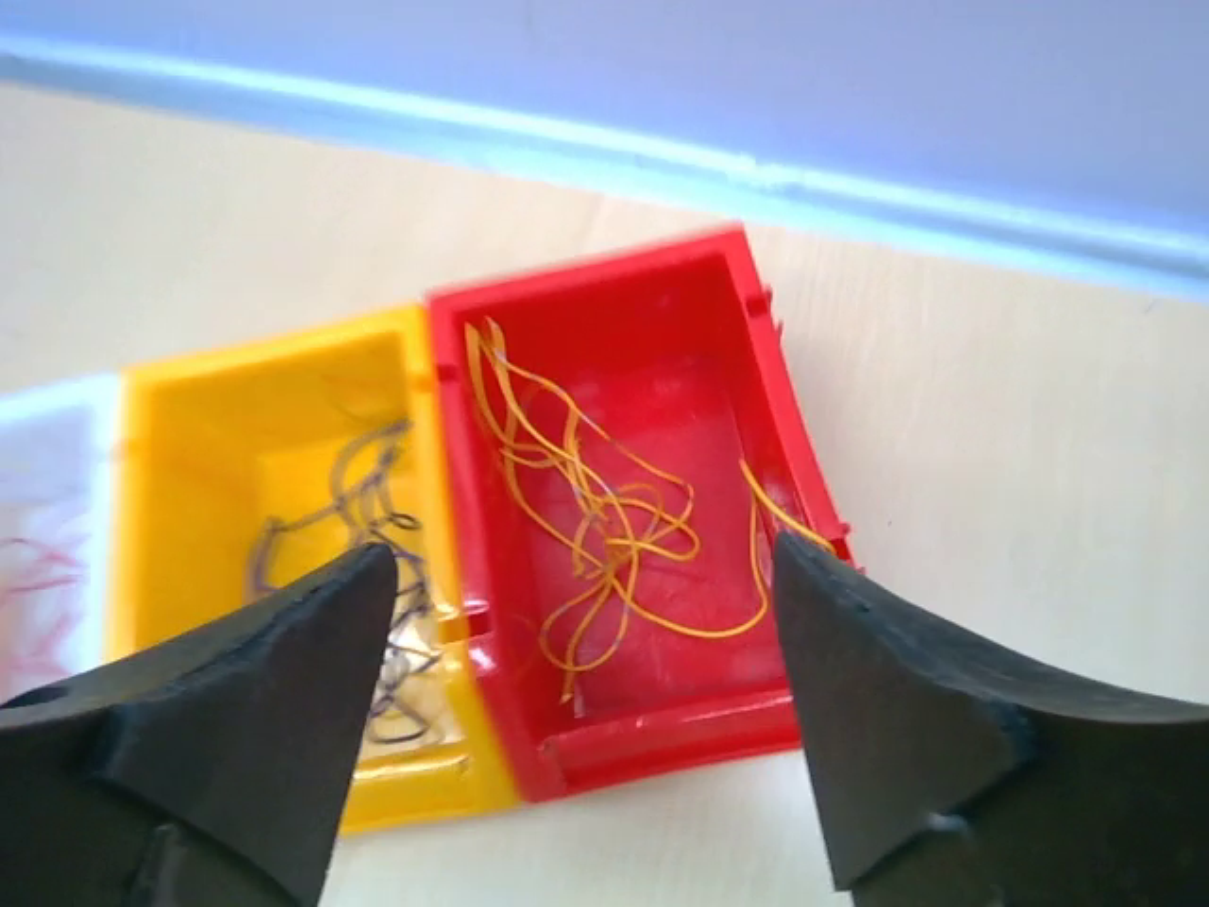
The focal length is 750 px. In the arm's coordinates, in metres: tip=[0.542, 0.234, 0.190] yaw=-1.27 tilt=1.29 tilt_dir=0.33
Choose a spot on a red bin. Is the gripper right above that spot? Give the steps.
Red bin: at (635, 734)
Going straight down, the gripper lands at: (642, 667)
Offset right in the picture ~ 0.000 m
Offset up in the picture ~ -0.027 m
Picture right, in the arm's axes = (cos(yaw), sin(yaw)) = (cos(-1.27), sin(-1.27)) = (0.296, -0.955)
Picture up, in the arm's axes = (-sin(yaw), cos(yaw)) = (0.955, 0.296)
Move = offset right * picture right + offset up * picture up = 0.000 * (0.296, -0.955) + (-0.027) * (0.955, 0.296) = (-0.026, -0.008) m
New position = tip + move = (0.542, 0.234) + (-0.026, -0.008) = (0.516, 0.226) m
Length of the move = sqrt((-0.026)**2 + (-0.008)**2) = 0.027 m
Lined up (within 0.02 m)? 0.027 >= 0.02, so no
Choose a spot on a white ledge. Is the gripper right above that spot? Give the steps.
White ledge: at (626, 161)
Going straight down, the gripper lands at: (642, 667)
Offset right in the picture ~ 0.000 m
Offset up in the picture ~ 0.250 m
Picture right, in the arm's axes = (cos(yaw), sin(yaw)) = (cos(-1.27), sin(-1.27)) = (0.296, -0.955)
Picture up, in the arm's axes = (-sin(yaw), cos(yaw)) = (0.955, 0.296)
Move = offset right * picture right + offset up * picture up = 0.000 * (0.296, -0.955) + 0.250 * (0.955, 0.296) = (0.239, 0.074) m
New position = tip + move = (0.542, 0.234) + (0.239, 0.074) = (0.781, 0.308) m
Length of the move = sqrt(0.239**2 + 0.074**2) = 0.250 m
Lined up (within 0.02 m)? 0.250 >= 0.02, so no
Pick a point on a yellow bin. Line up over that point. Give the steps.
Yellow bin: at (191, 444)
Going straight down, the gripper lands at: (642, 667)
Offset right in the picture ~ -0.174 m
Offset up in the picture ~ 0.083 m
Picture right, in the arm's axes = (cos(yaw), sin(yaw)) = (cos(-1.27), sin(-1.27)) = (0.296, -0.955)
Picture up, in the arm's axes = (-sin(yaw), cos(yaw)) = (0.955, 0.296)
Move = offset right * picture right + offset up * picture up = -0.174 * (0.296, -0.955) + 0.083 * (0.955, 0.296) = (0.028, 0.191) m
New position = tip + move = (0.542, 0.234) + (0.028, 0.191) = (0.570, 0.425) m
Length of the move = sqrt(0.028**2 + 0.191**2) = 0.193 m
Lined up before the move (within 0.02 m)? 0.193 >= 0.02, so no
